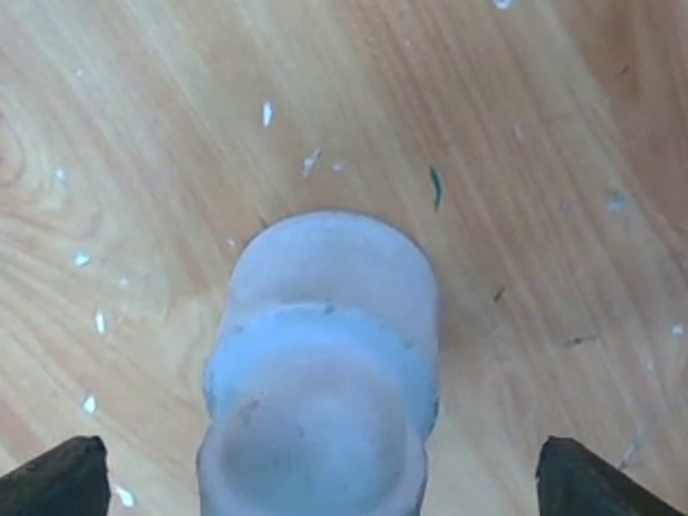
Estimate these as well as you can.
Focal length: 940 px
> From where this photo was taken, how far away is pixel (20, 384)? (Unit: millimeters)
186 millimetres.
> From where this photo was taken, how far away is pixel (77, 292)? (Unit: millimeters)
173 millimetres.
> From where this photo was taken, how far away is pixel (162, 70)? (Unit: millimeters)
149 millimetres.
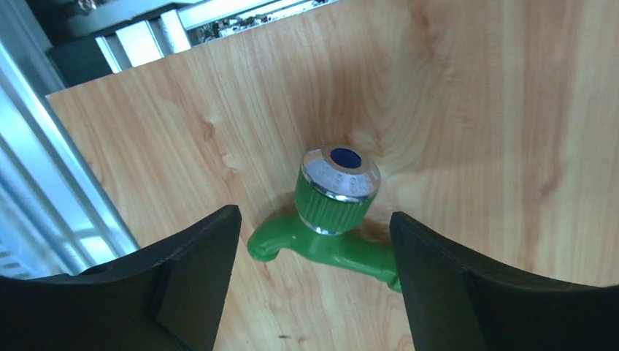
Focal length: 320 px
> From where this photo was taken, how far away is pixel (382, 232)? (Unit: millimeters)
189 millimetres.
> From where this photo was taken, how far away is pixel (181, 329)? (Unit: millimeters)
93 millimetres.
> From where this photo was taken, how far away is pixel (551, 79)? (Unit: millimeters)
140 millimetres.
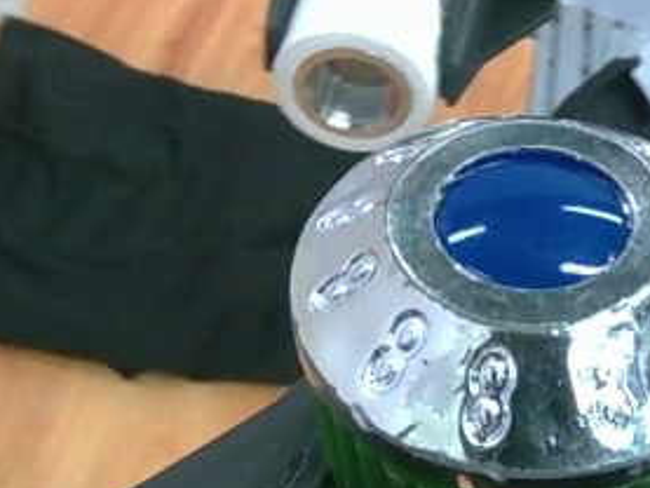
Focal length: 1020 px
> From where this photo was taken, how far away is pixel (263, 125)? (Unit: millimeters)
641 millimetres.
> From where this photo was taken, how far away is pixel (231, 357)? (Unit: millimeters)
561 millimetres.
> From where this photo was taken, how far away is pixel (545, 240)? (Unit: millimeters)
76 millimetres.
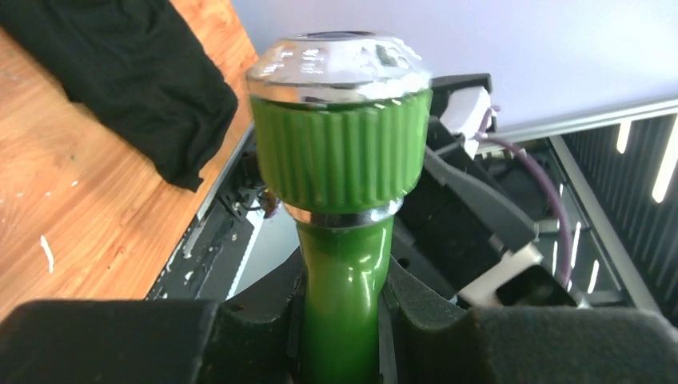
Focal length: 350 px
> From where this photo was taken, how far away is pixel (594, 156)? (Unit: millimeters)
4081 millimetres.
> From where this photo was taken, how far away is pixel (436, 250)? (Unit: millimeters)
203 millimetres.
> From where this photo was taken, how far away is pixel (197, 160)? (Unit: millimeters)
463 millimetres.
